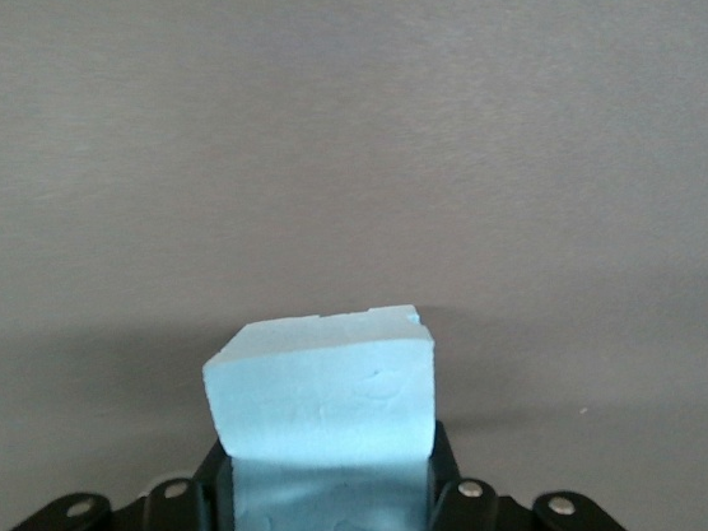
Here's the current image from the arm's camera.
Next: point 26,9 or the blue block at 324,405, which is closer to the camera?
blue block at 324,405
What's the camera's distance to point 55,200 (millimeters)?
191
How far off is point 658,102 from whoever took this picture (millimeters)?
190
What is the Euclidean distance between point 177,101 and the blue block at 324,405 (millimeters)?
129
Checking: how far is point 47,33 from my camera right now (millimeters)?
184
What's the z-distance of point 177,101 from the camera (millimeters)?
187
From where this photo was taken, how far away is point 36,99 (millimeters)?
187
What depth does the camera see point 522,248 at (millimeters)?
195
